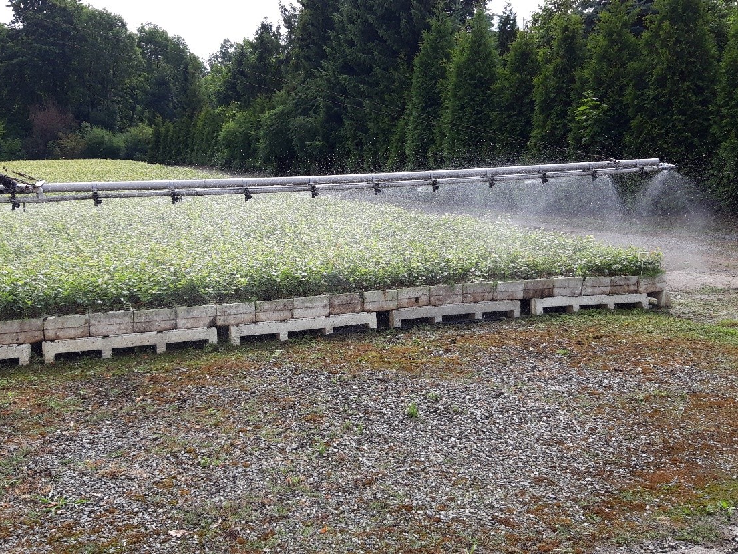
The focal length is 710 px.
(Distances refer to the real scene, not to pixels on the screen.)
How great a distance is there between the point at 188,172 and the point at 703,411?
119 feet

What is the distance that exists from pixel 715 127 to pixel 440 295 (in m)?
13.2

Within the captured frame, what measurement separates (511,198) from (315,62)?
26.3m

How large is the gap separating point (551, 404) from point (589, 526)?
2.16m

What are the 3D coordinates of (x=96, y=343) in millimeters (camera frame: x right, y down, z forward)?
(-3124, 766, 8039)

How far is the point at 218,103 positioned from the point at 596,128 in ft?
182

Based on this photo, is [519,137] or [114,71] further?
[114,71]

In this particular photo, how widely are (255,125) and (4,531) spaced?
45.6 meters

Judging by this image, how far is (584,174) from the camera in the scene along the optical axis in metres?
12.4

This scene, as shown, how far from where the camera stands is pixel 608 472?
5.56 metres

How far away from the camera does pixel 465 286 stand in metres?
9.93

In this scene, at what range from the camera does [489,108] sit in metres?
27.3

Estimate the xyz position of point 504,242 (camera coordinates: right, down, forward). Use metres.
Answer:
(2.23, -0.57, 11.78)

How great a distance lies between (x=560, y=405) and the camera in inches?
271

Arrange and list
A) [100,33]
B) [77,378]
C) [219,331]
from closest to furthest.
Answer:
1. [77,378]
2. [219,331]
3. [100,33]

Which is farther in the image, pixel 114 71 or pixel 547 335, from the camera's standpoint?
pixel 114 71

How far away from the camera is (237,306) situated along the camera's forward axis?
28.5 ft

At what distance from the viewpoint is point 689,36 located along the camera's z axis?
1986 cm

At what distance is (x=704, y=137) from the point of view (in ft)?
65.3

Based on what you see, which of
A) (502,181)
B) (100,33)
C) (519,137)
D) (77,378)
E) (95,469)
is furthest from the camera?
(100,33)

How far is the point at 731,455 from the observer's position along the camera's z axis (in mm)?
5865

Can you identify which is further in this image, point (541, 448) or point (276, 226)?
point (276, 226)

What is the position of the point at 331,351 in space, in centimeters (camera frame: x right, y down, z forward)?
(-45, 89, 847)
